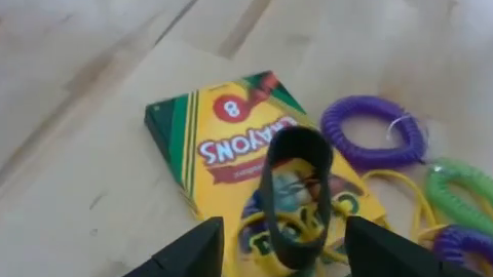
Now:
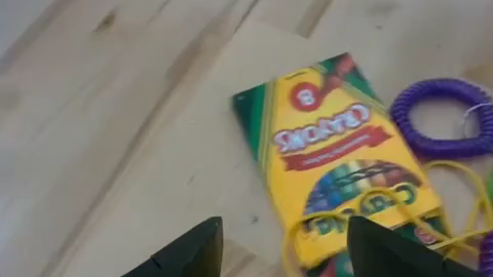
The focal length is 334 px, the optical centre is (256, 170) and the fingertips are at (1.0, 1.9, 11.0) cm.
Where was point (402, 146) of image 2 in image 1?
[337, 156]
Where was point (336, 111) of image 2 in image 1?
[265, 122]
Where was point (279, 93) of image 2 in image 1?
[203, 104]
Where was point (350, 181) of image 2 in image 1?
[289, 192]
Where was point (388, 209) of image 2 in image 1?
[334, 221]
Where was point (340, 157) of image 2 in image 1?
[274, 168]
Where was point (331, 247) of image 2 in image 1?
[274, 271]
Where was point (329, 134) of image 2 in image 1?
[259, 145]
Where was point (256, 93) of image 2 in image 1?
[176, 103]
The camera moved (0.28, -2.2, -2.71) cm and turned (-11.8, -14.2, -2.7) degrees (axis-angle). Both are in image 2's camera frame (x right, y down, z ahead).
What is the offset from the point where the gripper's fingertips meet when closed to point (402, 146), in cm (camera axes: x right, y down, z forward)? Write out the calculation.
In image 1: (337, 156)
Lens distortion: small
Without the rotation = (337, 156) rotated by (11.8, 14.2, 2.7) degrees = (439, 87)
Shift in y = 87 - 146 = -59 px
Pixels from centre = 87 - 170 = -83 px
Depth = (focal length · move down - pixels from centre · move ahead) / shift = (334 · (-2.2) - (-83) · (-2.71)) / (-59) = (-734.8 - 224.93) / (-59) = -959.73 / (-59) = 16.3 cm
Right of the camera = (x - centre x) · depth / focal length = (402 - 256) · 16.3 / 334 = 7.1 cm
Down from the camera = (y - centre y) · depth / focal length = (146 - 170) · 16.3 / 334 = -1.2 cm
From the fingertips = (right, down, depth) - fingertips = (7.1, -1.2, 16.3) - (1.0, 1.9, 11.0) = (6.1, -3.1, 5.3) cm
Would closing now pinch that exact spot? no
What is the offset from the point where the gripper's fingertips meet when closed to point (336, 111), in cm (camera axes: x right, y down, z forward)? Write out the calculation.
In image 1: (265, 122)
Lens distortion: small
Without the rotation = (265, 122) rotated by (11.8, 14.2, 2.7) degrees = (358, 47)
Shift in y = 47 - 111 = -64 px
Pixels from centre = 47 - 170 = -123 px
Depth = (focal length · move down - pixels from centre · move ahead) / shift = (334 · (-2.2) - (-123) · (-2.71)) / (-64) = (-734.8 - 333.33) / (-64) = -1068.13 / (-64) = 16.7 cm
Right of the camera = (x - centre x) · depth / focal length = (336 - 256) · 16.7 / 334 = 4.0 cm
Down from the camera = (y - centre y) · depth / focal length = (111 - 170) · 16.7 / 334 = -2.9 cm
From the fingertips = (right, down, depth) - fingertips = (4.0, -2.9, 16.7) - (1.0, 1.9, 11.0) = (3.0, -4.8, 5.7) cm
Would closing now pinch that exact spot? no
